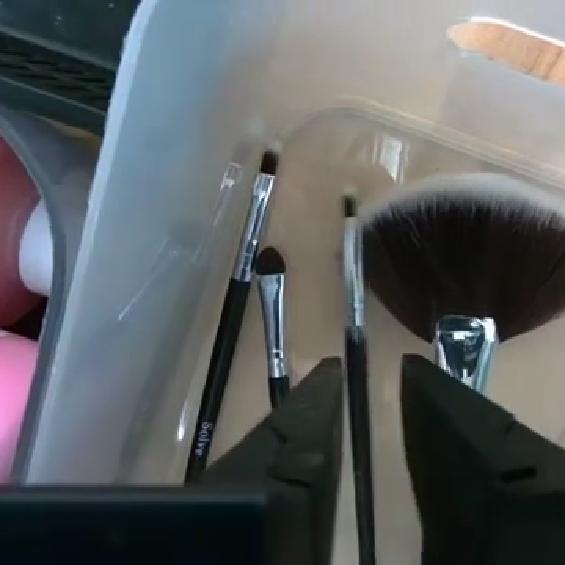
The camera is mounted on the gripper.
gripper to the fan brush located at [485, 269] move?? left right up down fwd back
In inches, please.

1.2 inches to the right; 0.6 inches up; 1.1 inches forward

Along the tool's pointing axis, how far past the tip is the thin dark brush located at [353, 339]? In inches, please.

about 1.5 inches

